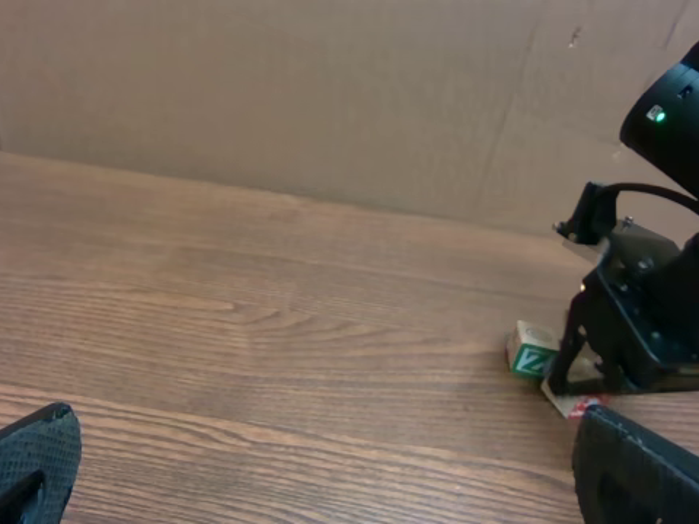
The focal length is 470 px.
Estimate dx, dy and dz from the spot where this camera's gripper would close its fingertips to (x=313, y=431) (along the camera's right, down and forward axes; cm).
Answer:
(-1.6, 7.4, 20.5)

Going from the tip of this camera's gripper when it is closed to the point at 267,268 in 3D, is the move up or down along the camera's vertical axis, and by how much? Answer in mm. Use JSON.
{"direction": "up", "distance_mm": 28}

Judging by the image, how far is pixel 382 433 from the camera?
0.31 metres

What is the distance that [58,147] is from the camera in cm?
60.1

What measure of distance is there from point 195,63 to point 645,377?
0.53 meters

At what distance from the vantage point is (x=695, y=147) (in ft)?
0.79

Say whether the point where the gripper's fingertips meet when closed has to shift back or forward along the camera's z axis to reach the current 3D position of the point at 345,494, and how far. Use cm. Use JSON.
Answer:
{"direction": "forward", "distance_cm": 17.2}

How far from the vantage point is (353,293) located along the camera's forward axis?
1.457 feet

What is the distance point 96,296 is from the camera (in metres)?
0.38

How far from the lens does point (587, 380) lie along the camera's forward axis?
1.075 ft

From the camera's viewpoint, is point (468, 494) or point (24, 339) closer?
point (468, 494)

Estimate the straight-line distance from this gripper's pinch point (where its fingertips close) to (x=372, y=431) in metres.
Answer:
0.23

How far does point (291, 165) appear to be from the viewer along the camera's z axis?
0.60 m

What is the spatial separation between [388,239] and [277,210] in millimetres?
138

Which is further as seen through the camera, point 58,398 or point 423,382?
point 423,382

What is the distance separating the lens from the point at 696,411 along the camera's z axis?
0.38m

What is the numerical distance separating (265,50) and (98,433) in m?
0.44

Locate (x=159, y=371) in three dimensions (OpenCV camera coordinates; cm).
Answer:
(-13.1, 7.6, 31.8)

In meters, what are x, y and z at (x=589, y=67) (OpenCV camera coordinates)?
(0.263, -0.214, 0.536)

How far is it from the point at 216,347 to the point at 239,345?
0.057 ft

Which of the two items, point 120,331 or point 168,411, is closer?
point 168,411

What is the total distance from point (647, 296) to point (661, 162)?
0.255 ft

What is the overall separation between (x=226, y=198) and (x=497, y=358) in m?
0.36

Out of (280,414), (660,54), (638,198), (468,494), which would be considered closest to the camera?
(468,494)

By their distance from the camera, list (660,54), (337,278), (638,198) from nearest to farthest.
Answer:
(337,278) < (660,54) < (638,198)

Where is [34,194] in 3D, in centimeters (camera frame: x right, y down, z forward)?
(-35.5, -7.6, 50.8)

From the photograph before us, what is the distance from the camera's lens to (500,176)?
1.966 feet
